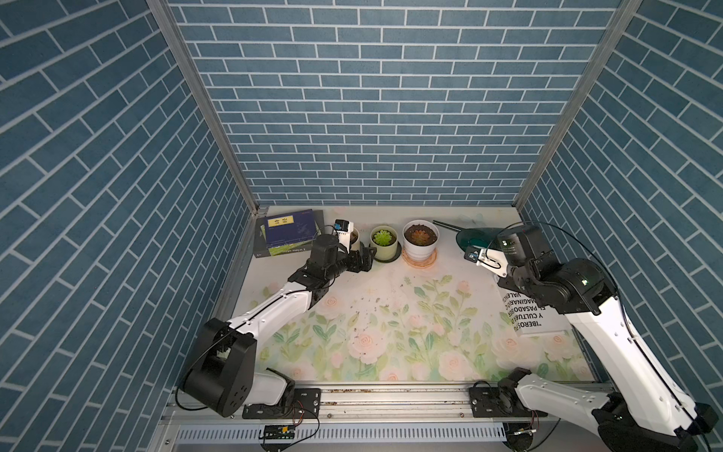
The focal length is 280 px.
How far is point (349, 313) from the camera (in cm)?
92.0
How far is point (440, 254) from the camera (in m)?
1.071
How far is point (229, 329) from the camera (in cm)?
45.9
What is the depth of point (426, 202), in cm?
127.0
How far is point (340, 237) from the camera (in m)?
0.754
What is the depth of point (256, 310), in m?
0.504
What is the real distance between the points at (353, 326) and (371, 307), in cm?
8.8
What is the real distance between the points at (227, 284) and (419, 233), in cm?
74.4
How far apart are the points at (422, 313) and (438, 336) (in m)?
0.086
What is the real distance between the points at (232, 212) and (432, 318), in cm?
86.1
